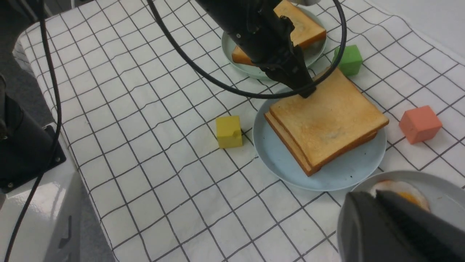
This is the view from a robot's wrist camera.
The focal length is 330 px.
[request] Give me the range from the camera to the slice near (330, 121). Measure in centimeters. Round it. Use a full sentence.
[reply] Relative to the camera, the slice near (330, 121) sits at a depth of 45cm.
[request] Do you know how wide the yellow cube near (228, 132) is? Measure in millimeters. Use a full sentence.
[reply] In reality, the yellow cube near (228, 132) is 36mm wide.
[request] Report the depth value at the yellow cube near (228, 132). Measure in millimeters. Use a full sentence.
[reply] The estimated depth of the yellow cube near (228, 132) from the camera is 473mm.
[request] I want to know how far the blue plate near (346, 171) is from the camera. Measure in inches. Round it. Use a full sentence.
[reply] The range from the camera to the blue plate near (346, 171) is 18in.
